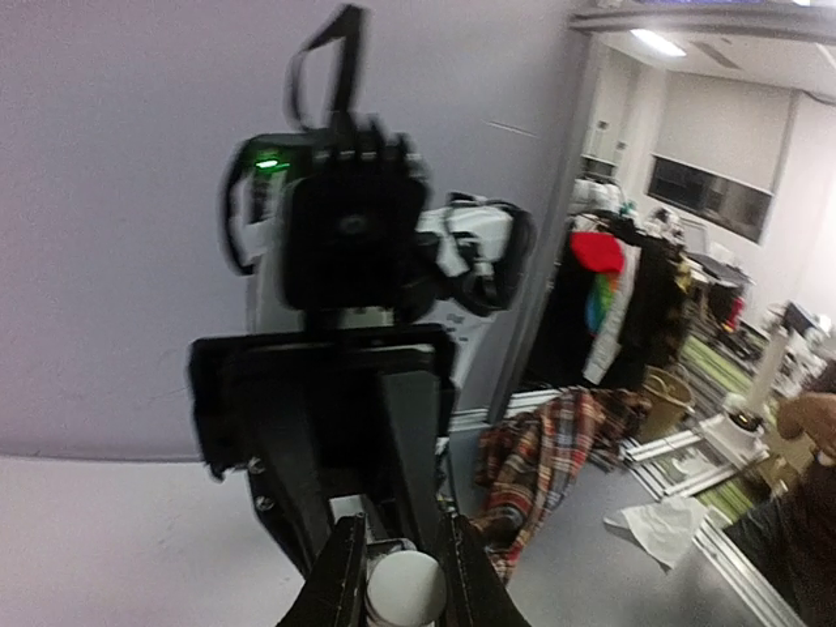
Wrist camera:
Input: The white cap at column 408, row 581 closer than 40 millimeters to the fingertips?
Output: yes
